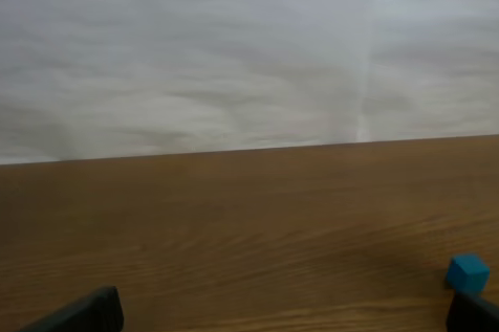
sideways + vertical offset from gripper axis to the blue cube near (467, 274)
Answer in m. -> right: 0.166m; down: 0.147m
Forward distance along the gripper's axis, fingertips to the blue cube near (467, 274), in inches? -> 7.5in
